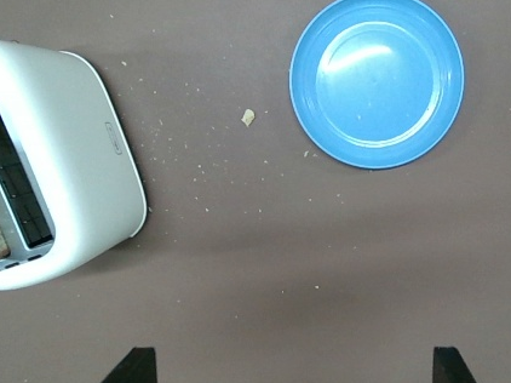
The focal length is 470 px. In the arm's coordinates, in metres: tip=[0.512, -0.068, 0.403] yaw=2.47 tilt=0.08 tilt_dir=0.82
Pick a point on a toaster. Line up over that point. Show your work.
Toaster: at (29, 110)
Spot straight below the gripper: (319, 174)
Error right in the image: about -0.244 m
Error up in the image: about 0.086 m
Image right, in the arm's axes = (cos(yaw), sin(yaw)) = (cos(2.47), sin(2.47)) = (-0.783, 0.622)
Image up, in the arm's axes = (-sin(yaw), cos(yaw)) = (-0.622, -0.783)
Move = error right * image right + error up * image up = -0.244 * (-0.783, 0.622) + 0.086 * (-0.622, -0.783) = (0.138, -0.219) m
Goal = tip + move = (0.512, -0.068) + (0.138, -0.219) = (0.650, -0.287) m
Length of the move = sqrt(0.138^2 + (-0.219)^2) = 0.259 m
Lined up to begin with (within 0.02 m)? 0.259 >= 0.02, so no
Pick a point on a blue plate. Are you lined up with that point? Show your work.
Blue plate: at (377, 72)
Spot straight below the gripper: (319, 174)
Error right in the image: about 0.070 m
Error up in the image: about 0.119 m
Image right, in the arm's axes = (cos(yaw), sin(yaw)) = (cos(2.47), sin(2.47)) = (-0.783, 0.622)
Image up, in the arm's axes = (-sin(yaw), cos(yaw)) = (-0.622, -0.783)
Move = error right * image right + error up * image up = 0.070 * (-0.783, 0.622) + 0.119 * (-0.622, -0.783) = (-0.129, -0.050) m
Goal = tip + move = (0.512, -0.068) + (-0.129, -0.050) = (0.383, -0.118) m
Length of the move = sqrt((-0.129)^2 + (-0.050)^2) = 0.138 m
Lined up (within 0.02 m)? 0.138 >= 0.02, so no
